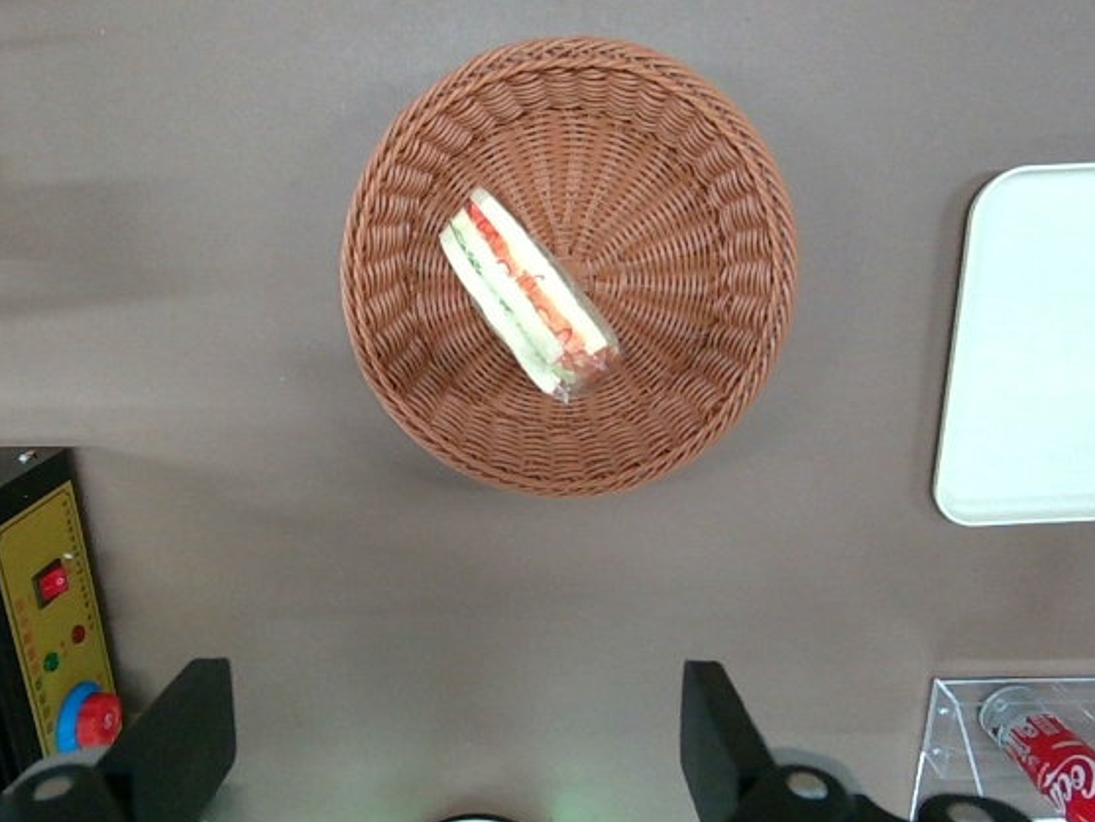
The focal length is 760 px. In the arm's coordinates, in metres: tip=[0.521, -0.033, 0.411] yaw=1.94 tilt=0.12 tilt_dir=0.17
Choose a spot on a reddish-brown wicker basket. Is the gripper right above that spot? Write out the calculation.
Reddish-brown wicker basket: pixel (618, 156)
Where the gripper would land: (512, 341)
Offset right in the picture ≈ 0.073 m
Offset up in the picture ≈ 0.125 m
Picture right, in the arm's axes = (cos(yaw), sin(yaw)) = (cos(1.94), sin(1.94)) = (-0.361, 0.933)
Picture up, in the arm's axes = (-sin(yaw), cos(yaw)) = (-0.933, -0.361)
Move = offset right × picture right + offset up × picture up = 0.073 × (-0.361, 0.933) + 0.125 × (-0.933, -0.361) = (-0.143, 0.023) m
Goal = tip + move = (0.521, -0.033) + (-0.143, 0.023) = (0.378, -0.010) m
Distance to move = √((-0.143)² + 0.023²) = 0.145 m
Lined up (within 0.02 m)? 0.145 ≥ 0.02, so no
